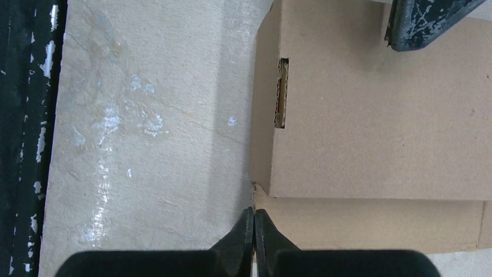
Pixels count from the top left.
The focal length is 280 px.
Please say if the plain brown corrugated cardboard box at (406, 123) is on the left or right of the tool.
right
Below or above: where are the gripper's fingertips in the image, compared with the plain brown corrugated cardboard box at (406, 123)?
below
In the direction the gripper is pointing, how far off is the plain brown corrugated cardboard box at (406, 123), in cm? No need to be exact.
2 centimetres
